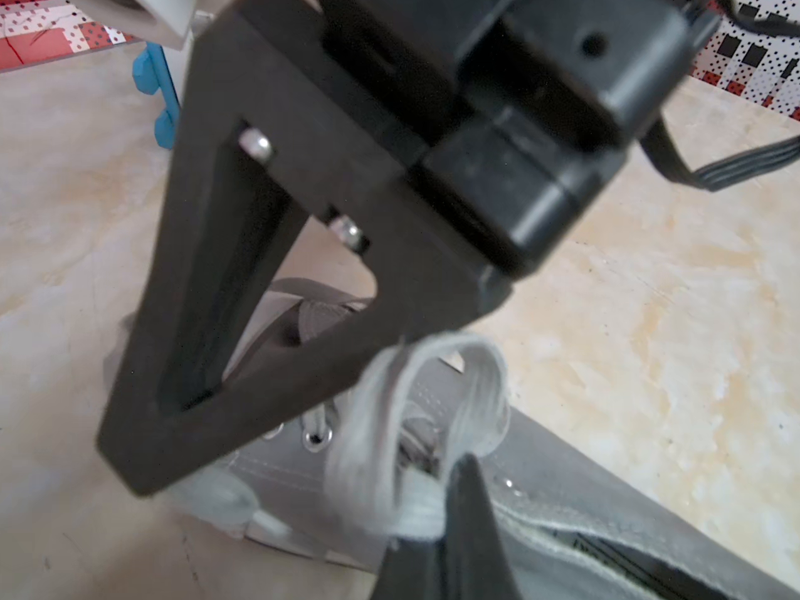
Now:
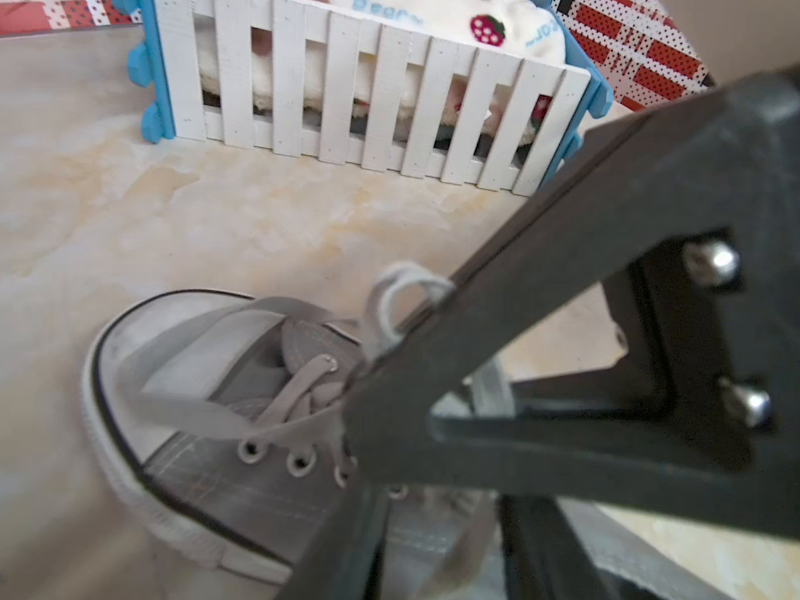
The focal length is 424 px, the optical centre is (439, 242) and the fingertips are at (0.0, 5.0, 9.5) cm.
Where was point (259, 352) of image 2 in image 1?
[276, 333]
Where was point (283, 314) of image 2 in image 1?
[300, 296]
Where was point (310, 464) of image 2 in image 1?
[323, 437]
